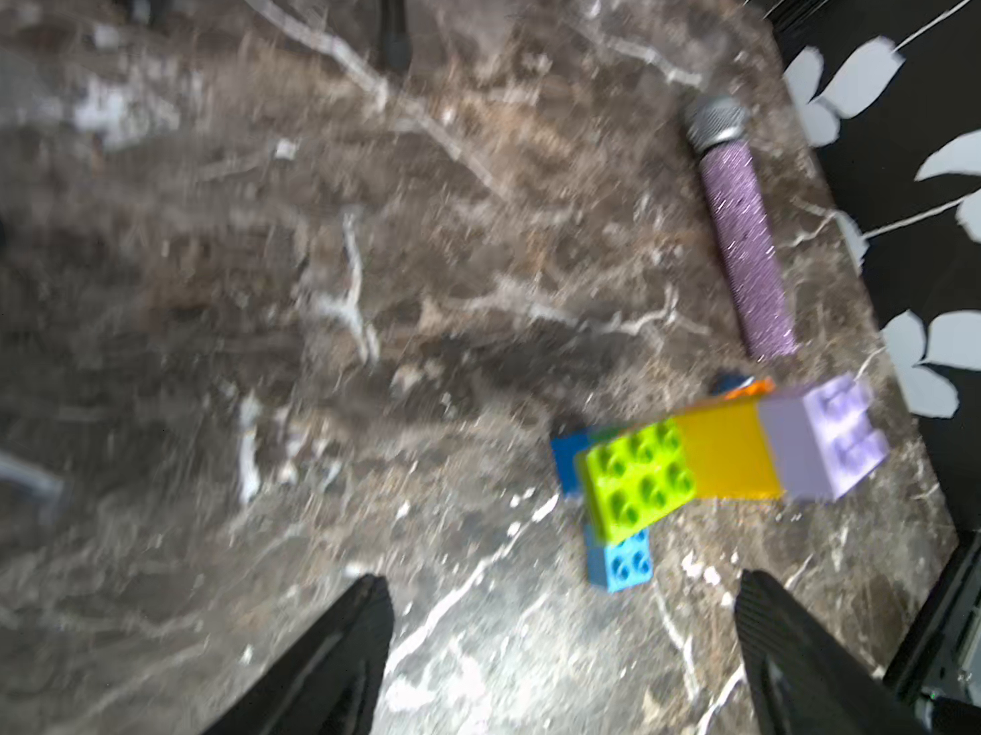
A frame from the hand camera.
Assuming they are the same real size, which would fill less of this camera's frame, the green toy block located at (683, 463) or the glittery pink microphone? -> the glittery pink microphone
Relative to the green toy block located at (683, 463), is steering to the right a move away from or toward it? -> toward
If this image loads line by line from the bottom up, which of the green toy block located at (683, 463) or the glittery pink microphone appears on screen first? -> the green toy block
